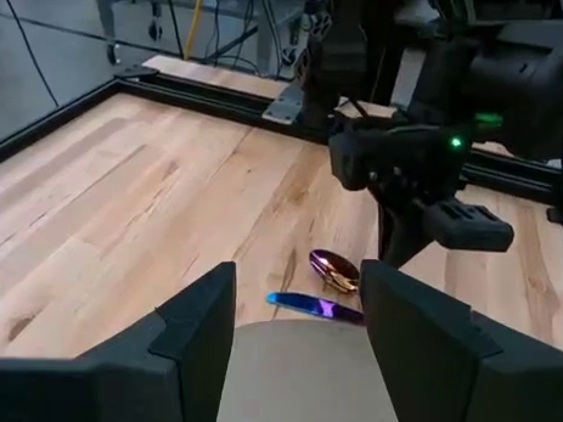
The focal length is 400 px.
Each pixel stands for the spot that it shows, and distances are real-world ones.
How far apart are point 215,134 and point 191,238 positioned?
0.768ft

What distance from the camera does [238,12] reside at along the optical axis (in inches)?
122.93

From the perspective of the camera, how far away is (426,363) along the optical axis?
0.241ft

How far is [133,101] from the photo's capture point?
2.238 feet

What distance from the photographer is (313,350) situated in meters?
0.36

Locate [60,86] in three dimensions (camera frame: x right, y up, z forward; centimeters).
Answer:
(-139.5, 78.1, 240.5)

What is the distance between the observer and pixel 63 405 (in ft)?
0.11

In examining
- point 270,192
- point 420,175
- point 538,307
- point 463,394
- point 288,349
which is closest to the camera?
point 463,394

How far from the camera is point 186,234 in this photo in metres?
0.45

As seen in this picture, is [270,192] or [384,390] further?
[270,192]

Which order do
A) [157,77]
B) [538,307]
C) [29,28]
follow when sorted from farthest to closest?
[29,28] → [157,77] → [538,307]

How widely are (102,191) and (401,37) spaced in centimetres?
67.5

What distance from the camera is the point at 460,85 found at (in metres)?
0.28

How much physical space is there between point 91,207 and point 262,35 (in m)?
2.52

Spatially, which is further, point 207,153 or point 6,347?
point 207,153

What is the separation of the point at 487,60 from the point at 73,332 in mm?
391

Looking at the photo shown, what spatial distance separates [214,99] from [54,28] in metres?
3.34

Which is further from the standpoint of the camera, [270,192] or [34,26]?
[34,26]

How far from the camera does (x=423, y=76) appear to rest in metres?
0.31

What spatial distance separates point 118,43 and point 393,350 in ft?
10.91

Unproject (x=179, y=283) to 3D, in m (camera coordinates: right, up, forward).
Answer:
(-0.105, -0.075, 0.398)

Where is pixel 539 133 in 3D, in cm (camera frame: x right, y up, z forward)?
(14.9, 4.5, 23.4)

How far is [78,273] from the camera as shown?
395 millimetres
